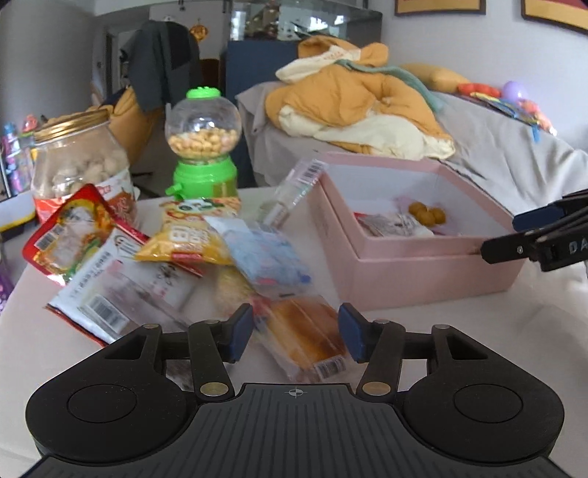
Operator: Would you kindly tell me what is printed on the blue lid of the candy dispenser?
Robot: The candy dispenser's lid is actually green, not blue.
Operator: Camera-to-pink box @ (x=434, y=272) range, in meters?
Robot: Roughly 0.190 meters.
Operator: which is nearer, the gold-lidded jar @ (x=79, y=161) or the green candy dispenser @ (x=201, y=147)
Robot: The gold-lidded jar.
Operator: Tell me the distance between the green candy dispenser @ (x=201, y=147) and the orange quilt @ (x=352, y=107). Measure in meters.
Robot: Roughly 0.764 meters.
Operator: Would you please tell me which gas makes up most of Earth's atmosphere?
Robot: Nitrogen.
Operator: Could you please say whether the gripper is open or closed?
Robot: It's open.
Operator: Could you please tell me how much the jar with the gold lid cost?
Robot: Sorry, the photo can't show that.
